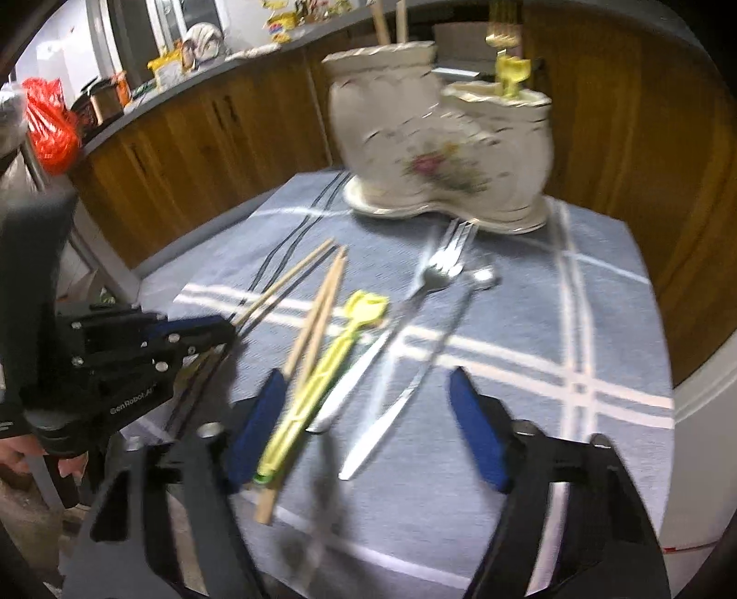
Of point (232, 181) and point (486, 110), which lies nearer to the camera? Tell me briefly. The nearer one is point (486, 110).
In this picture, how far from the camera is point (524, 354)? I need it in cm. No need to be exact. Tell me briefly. The depth is 15 cm.
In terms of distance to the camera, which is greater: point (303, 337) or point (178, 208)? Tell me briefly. That would be point (178, 208).
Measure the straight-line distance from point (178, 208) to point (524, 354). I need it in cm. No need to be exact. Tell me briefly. Looks like 141 cm.
